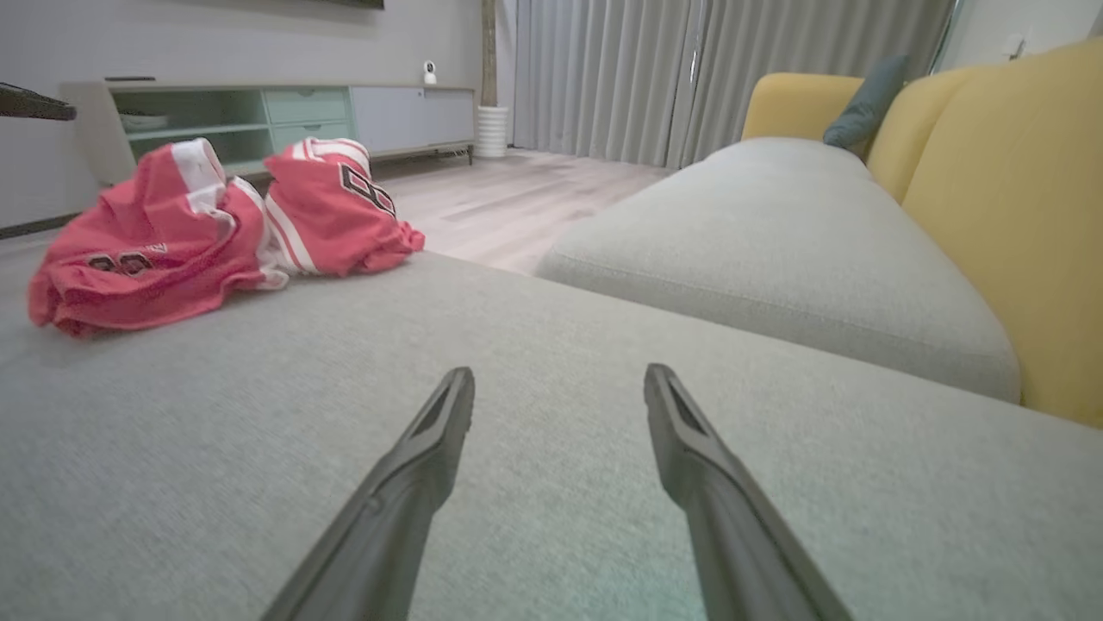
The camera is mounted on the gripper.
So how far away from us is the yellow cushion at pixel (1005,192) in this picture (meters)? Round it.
approximately 0.59 m

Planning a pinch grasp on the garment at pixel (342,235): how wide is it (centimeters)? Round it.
approximately 10 cm

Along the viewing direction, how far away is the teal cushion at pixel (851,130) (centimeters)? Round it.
approximately 179 cm

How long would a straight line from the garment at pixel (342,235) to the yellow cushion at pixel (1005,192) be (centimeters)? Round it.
approximately 88 cm

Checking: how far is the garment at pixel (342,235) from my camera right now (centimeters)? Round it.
approximately 35 cm

